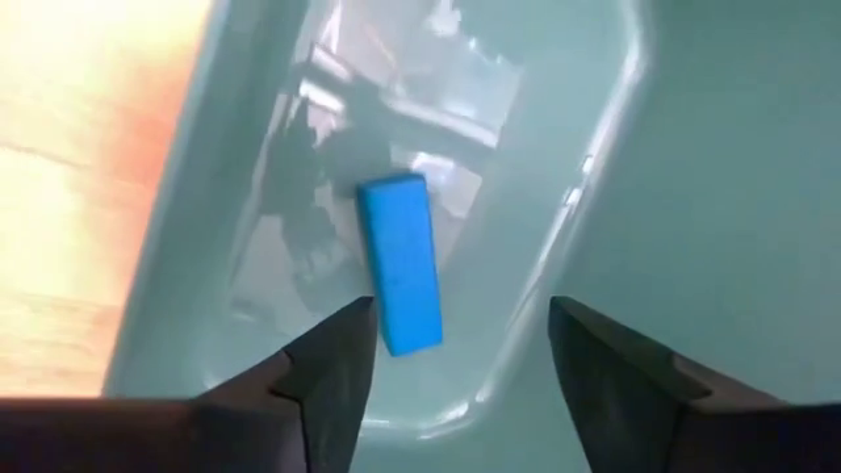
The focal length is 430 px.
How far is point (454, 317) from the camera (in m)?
0.21
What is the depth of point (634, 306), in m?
0.17
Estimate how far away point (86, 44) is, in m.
0.13
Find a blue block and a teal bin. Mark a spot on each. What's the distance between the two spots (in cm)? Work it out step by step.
Blue block: at (396, 216), depth ≈ 16.0 cm
Teal bin: at (614, 126), depth ≈ 20.4 cm
Difference across the image ≈ 11.2 cm
Depth difference = 20.4 − 16.0 = 4.4 cm
Distance = √(difference across the image² + depth difference²) = √(11.2² + 4.4²) = 12.0 cm
